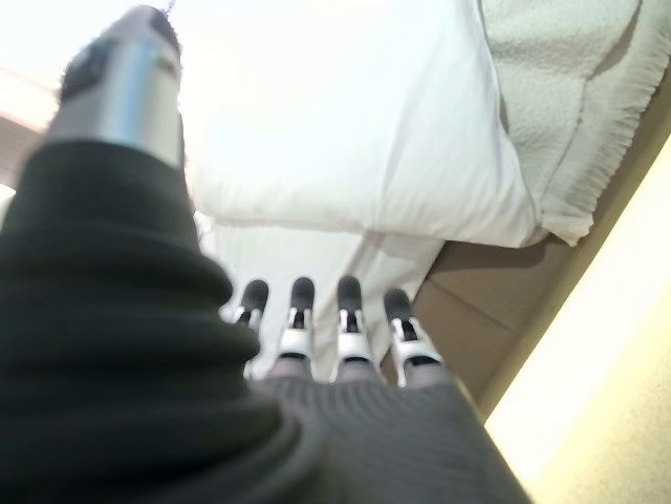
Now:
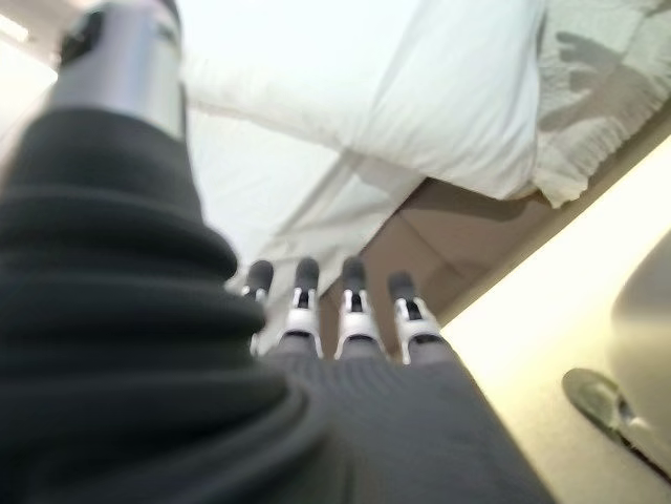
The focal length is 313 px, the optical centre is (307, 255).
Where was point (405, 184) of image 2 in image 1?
[427, 250]
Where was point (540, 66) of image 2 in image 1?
[512, 136]
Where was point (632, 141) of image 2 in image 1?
[619, 175]
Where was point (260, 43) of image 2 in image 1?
[281, 166]
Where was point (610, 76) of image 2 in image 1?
[577, 130]
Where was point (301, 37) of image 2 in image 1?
[313, 156]
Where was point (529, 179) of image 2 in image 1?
[537, 224]
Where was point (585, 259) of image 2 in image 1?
[626, 289]
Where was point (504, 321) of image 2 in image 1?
[569, 369]
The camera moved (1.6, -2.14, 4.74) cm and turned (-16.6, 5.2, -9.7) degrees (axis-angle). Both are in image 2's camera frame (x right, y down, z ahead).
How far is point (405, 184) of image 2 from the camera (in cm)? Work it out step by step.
Match in image 1: (427, 250)
Lens distortion: small
With the camera's turn undone = (427, 250) rotated by (16.6, -5.2, 9.7) degrees = (406, 177)
Shift in y = 177 - 184 = -7 px, too small to triangulate
Depth: about 49.5 cm
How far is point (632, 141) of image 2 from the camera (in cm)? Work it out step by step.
Match in image 1: (619, 175)
Lens distortion: too large to triangulate
Depth: about 36.1 cm
